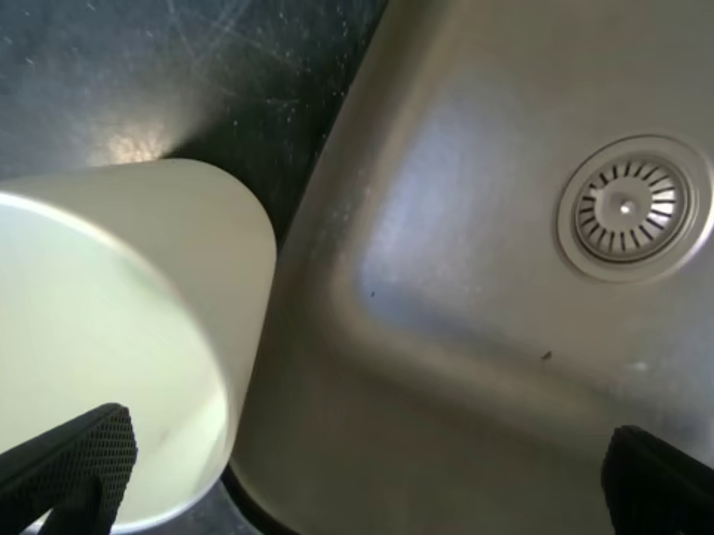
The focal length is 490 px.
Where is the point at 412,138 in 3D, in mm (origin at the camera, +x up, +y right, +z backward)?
(42, 18, -160)

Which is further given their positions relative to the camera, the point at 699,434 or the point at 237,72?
the point at 699,434

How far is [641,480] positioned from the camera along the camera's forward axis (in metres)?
0.085

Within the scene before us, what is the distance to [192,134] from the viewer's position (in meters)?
0.162

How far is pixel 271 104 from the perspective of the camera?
0.157 meters

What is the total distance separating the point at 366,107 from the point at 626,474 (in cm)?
12.1

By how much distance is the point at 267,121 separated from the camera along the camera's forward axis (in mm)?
159

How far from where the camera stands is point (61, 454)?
0.077 meters

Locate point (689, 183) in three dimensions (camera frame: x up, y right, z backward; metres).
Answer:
(0.028, 0.113, -0.162)

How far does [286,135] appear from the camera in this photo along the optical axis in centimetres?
16.0

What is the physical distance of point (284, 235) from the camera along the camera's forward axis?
170 millimetres

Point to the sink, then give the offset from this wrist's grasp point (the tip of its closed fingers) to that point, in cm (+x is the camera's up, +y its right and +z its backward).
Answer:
(491, 342), offset (0.7, 4.9, -8.7)

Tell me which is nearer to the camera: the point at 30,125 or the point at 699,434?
the point at 30,125

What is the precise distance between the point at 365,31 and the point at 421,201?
0.056 m

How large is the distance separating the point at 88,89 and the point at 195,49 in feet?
0.125

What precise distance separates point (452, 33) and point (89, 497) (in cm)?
14.9

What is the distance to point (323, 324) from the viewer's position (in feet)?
0.596

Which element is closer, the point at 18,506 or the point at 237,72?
the point at 18,506

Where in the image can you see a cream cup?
(72, 297)
